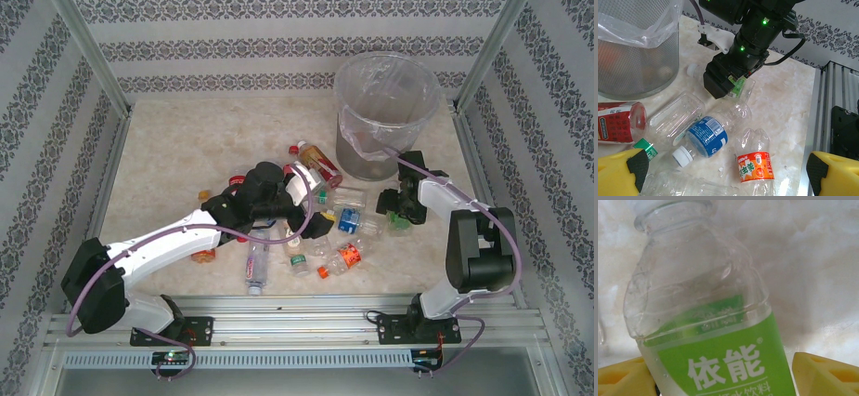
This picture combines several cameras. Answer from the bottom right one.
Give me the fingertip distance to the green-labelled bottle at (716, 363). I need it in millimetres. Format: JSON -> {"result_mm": 42}
